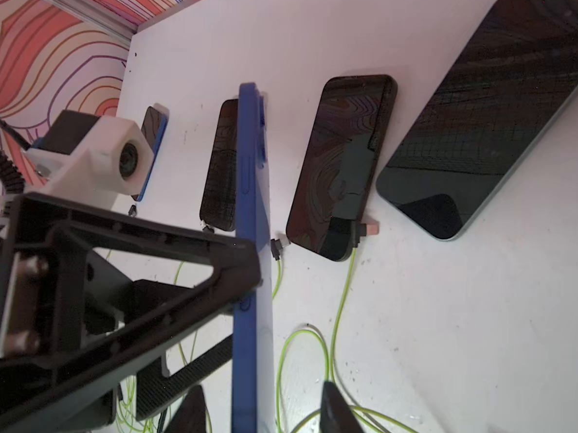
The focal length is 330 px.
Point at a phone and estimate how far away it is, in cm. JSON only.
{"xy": [541, 40], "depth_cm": 20.0}
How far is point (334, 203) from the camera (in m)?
0.29
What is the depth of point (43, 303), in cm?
10.5
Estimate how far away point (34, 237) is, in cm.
11.1
